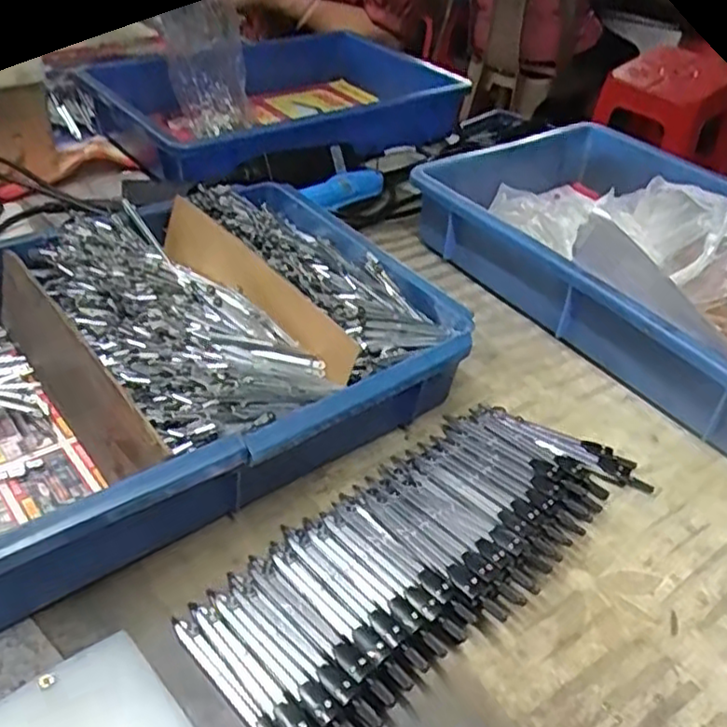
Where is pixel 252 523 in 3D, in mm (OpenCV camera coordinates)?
(-70, 100, 443)

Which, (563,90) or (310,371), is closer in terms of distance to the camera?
(310,371)

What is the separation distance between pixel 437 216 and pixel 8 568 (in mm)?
485

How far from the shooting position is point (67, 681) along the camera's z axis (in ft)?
1.152

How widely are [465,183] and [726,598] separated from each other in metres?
0.452

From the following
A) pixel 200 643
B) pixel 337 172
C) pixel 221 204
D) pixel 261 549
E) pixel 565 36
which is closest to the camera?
pixel 200 643

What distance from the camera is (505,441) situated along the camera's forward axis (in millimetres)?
499

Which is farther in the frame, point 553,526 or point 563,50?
point 563,50

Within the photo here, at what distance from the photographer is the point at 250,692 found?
35.3 centimetres

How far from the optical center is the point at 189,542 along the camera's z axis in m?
0.427

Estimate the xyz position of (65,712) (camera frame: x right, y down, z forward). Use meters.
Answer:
(-0.142, 0.167, 0.338)

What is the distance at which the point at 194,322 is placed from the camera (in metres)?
0.451

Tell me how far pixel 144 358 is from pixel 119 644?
0.169 meters

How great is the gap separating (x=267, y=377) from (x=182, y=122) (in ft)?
1.753

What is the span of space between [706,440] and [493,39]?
4.696ft

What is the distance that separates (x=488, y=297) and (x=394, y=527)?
0.990ft

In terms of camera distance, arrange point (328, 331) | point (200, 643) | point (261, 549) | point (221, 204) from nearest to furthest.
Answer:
point (200, 643) → point (261, 549) → point (328, 331) → point (221, 204)

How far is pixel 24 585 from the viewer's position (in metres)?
0.350

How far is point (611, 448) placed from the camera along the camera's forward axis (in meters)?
0.516

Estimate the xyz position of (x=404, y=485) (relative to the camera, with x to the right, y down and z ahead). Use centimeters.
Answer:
(2.7, 8.0, 46.4)

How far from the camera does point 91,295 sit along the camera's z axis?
49.8 centimetres

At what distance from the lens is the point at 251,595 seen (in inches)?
15.53

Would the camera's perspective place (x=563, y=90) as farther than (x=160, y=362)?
Yes
